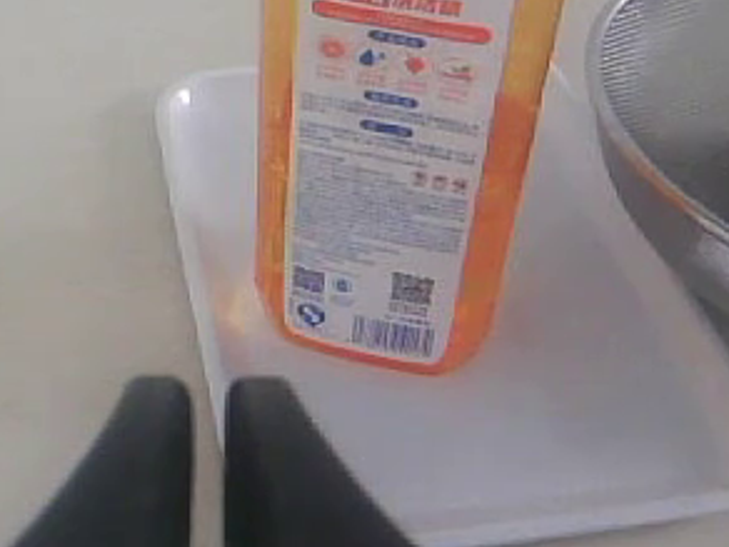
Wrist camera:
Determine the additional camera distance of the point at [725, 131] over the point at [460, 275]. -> about 11.2 cm
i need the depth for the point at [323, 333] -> about 46.2 cm
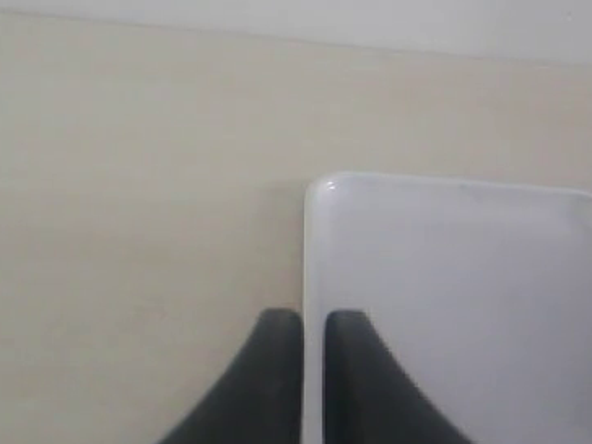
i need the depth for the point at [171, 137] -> about 50.2 cm
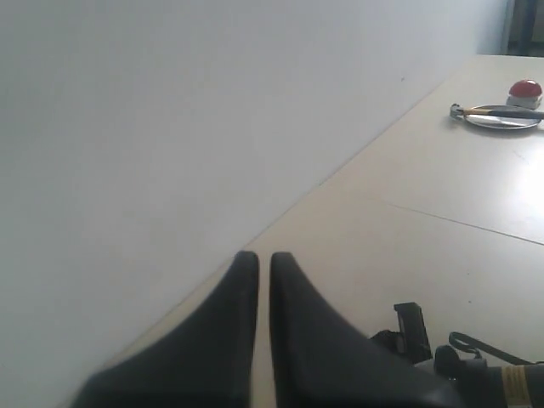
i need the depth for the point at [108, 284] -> about 54.0 cm
